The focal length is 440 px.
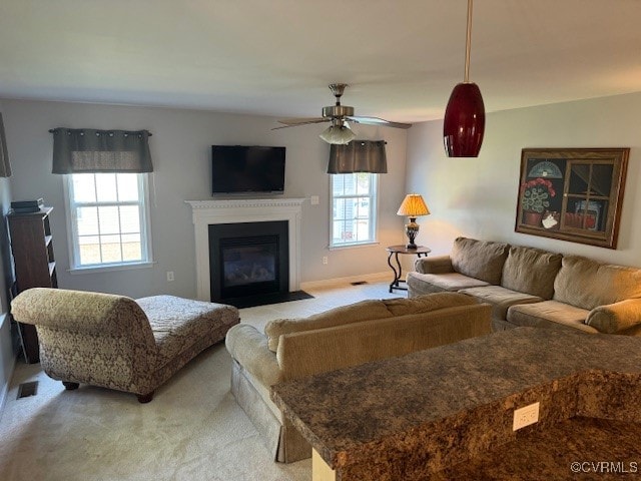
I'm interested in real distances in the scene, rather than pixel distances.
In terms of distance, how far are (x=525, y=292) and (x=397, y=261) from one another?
2093 millimetres

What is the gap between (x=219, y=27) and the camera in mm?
2041

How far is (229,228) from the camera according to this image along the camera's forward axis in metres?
5.60

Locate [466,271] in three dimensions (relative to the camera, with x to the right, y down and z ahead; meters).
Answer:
(1.77, 0.37, 5.29)

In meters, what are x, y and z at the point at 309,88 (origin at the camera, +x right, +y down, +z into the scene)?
(-0.09, -1.25, 3.61)

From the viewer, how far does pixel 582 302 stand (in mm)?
4031

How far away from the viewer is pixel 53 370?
3375 mm

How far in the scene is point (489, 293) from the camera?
14.8 ft

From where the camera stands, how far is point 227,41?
7.45 feet

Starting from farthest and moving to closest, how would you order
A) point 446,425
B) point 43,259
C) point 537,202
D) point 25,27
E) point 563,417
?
point 537,202, point 43,259, point 25,27, point 563,417, point 446,425

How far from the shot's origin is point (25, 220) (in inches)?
149

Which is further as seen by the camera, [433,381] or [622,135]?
[622,135]

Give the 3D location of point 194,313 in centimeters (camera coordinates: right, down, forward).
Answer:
(-115, 67, 400)

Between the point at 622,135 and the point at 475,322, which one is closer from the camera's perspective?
the point at 475,322

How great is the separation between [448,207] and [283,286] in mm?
2533

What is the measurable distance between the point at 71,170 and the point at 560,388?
484 cm

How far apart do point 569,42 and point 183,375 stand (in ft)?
11.8

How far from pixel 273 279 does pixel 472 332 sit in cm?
347

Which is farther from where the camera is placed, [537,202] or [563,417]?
[537,202]

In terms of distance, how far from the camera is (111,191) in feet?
16.4

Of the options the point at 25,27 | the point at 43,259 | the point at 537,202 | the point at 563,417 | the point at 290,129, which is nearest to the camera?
the point at 563,417

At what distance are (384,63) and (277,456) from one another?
2.50 meters

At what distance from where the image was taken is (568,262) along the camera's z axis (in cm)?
430
